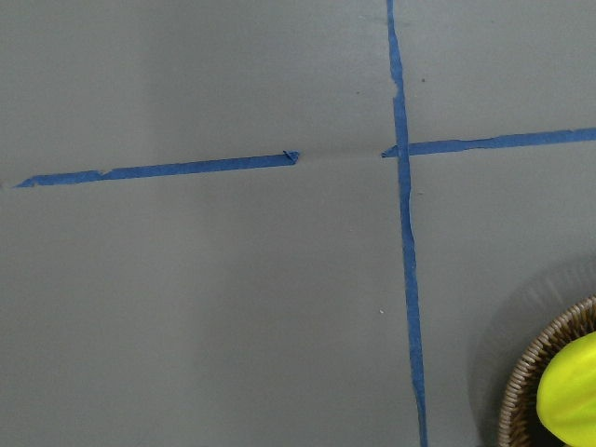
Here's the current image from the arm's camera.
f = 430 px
> What is the depth value of point (468,162)?
1. 882 millimeters
2. 353 millimeters
3. 558 millimeters
2
> What is the depth value of point (122,376)?
1. 551 millimeters
2. 260 millimeters
3. 379 millimeters
3
> Let me check the distance from point (450,24) to point (122,376).
1. 822 millimeters
2. 293 millimeters
3. 413 millimeters
4. 583 millimeters
3
> distance from camera to point (265,185)?
1. 191 millimeters
2. 371 millimeters
3. 99 millimeters
4. 51 millimeters
2
> For this image, determine the depth of point (386,372).
1. 221 millimeters
2. 138 millimeters
3. 353 millimeters
3
> Please verify whether the lens is less than 200 millimeters from point (420,115).
1. No
2. Yes
1
> Depth reading at point (45,256)?
1. 2472 millimeters
2. 1337 millimeters
3. 724 millimeters
4. 392 millimeters
4
